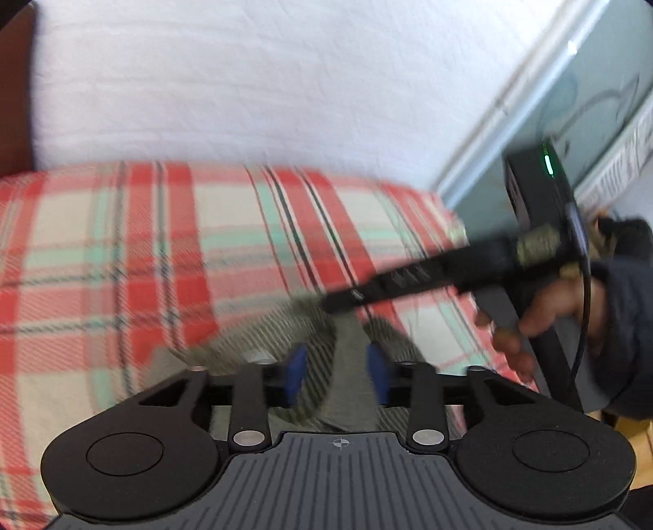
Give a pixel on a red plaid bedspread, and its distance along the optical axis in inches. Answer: column 122, row 253, 10in
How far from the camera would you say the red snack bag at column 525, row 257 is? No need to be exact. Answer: The camera can't see the red snack bag from here.
